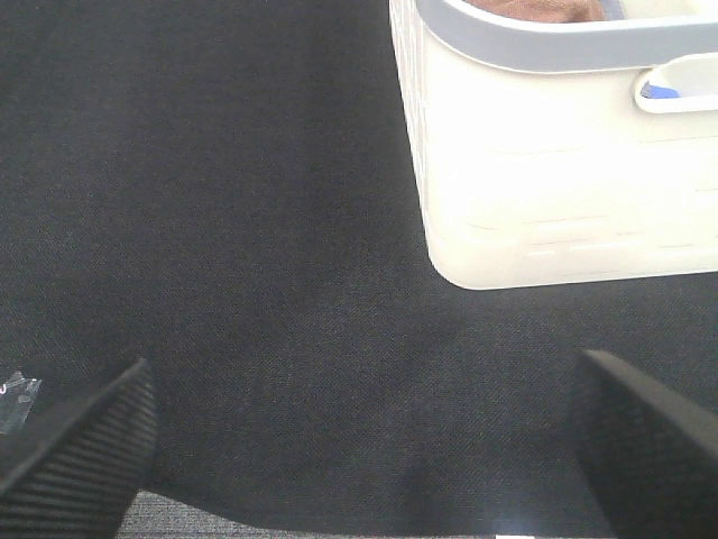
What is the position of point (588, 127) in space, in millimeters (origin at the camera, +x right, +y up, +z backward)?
(95, 51, -233)

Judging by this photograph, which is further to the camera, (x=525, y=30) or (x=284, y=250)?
(x=284, y=250)

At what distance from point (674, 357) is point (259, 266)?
0.881 feet

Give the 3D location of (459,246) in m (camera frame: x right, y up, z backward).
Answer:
(0.058, 0.002, -0.327)

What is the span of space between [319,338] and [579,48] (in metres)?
0.23

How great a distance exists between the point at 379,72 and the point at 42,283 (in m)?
0.32

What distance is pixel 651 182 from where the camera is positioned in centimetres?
27.1

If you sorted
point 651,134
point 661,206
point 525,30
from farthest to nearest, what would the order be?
point 661,206
point 651,134
point 525,30

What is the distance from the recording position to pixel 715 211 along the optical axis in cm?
29.7

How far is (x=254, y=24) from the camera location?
54.4 centimetres

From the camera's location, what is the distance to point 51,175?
1.442 feet

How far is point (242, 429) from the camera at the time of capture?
32.6 centimetres

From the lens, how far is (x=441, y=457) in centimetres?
31.4

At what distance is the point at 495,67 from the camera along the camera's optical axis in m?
0.21

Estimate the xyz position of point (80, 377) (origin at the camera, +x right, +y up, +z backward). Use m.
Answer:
(-0.170, -0.078, -0.345)

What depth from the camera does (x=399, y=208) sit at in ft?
1.36

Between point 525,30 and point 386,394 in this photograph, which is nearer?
point 525,30

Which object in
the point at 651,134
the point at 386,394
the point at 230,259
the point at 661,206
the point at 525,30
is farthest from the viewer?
the point at 230,259

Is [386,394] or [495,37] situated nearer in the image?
[495,37]

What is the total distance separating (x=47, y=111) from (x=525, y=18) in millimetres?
391

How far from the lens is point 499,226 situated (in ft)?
0.99

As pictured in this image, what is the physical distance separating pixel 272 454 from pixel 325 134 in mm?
253

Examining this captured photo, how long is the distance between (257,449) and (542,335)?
186mm
